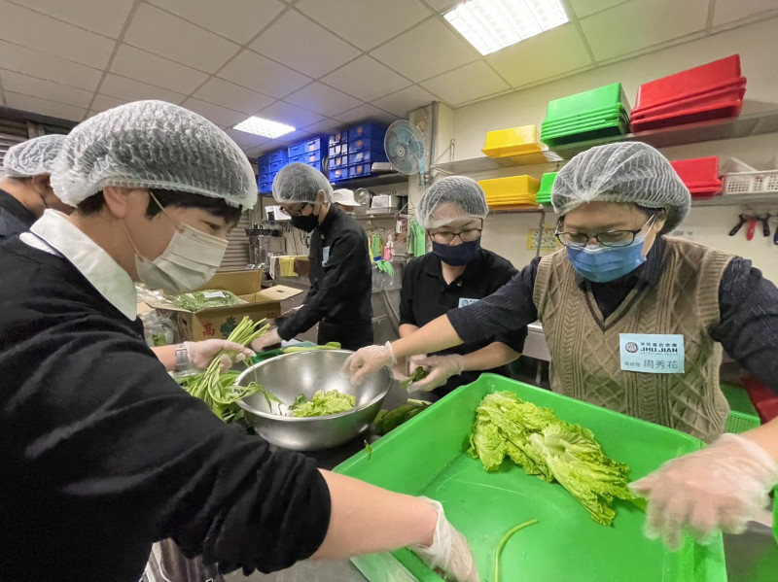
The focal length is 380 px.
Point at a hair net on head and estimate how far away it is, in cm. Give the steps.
Position in the image: (153, 155)
Edge pixels: (63, 150), (248, 161)
Apparent size = √((248 − 63)² + (161 − 150)²) = 185 px
Actual size ≈ 23.3 cm
Depth = focal length × actual size / apparent size = 380 × 23.3 / 185 = 47.9 cm
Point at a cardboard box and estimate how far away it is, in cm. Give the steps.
Position in the image: (231, 313)
Edge pixels: (138, 311), (300, 290)
Apparent size = √((300 − 138)² + (311 − 290)²) = 163 px
Actual size ≈ 59.8 cm
Depth = focal length × actual size / apparent size = 380 × 59.8 / 163 = 139.4 cm
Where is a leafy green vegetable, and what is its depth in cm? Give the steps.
Position in the image: (548, 452)
Edge pixels: (476, 409), (633, 498)
Apparent size = √((633 − 476)² + (498 − 409)²) = 180 px
Actual size ≈ 30.3 cm
Depth = focal length × actual size / apparent size = 380 × 30.3 / 180 = 64.0 cm
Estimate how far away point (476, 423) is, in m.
0.711
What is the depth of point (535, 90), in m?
1.879
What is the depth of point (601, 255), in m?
0.666
